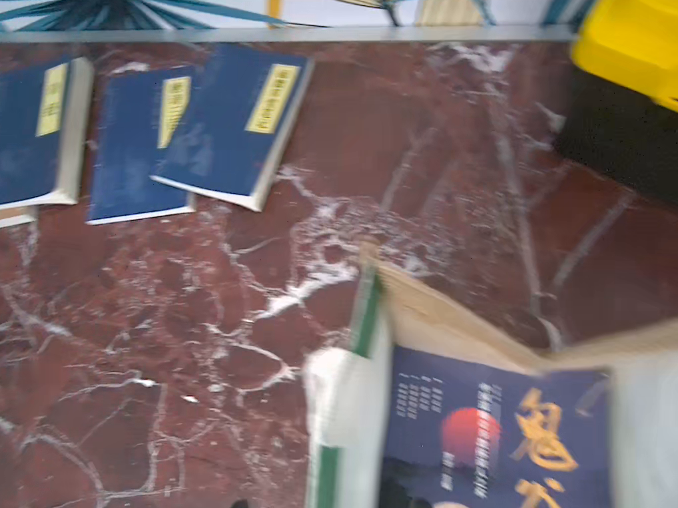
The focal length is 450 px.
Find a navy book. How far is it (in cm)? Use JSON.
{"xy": [33, 146], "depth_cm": 54.6}
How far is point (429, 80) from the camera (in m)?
0.51
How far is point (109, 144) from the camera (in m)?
0.55
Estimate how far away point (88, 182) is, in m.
0.55
